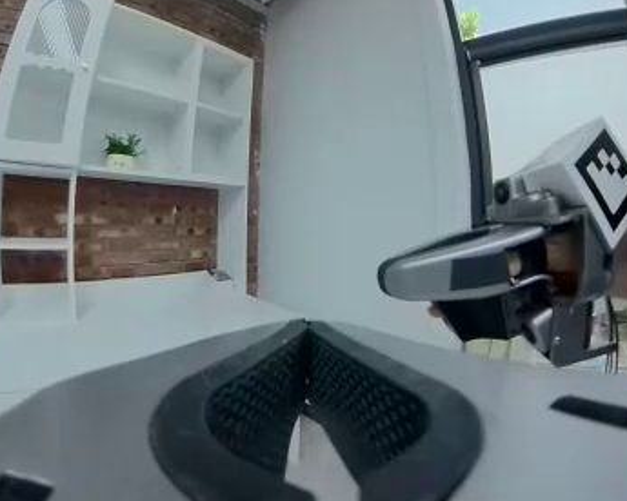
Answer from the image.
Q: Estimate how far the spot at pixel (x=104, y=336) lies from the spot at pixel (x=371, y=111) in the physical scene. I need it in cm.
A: 131.9
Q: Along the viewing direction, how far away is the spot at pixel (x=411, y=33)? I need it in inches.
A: 36.2
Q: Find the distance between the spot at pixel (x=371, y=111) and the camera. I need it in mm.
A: 1103
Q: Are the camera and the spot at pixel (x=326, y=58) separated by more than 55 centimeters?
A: Yes.
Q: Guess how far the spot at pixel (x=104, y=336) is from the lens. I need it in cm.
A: 71.6
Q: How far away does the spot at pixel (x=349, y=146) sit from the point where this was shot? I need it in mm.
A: 1196
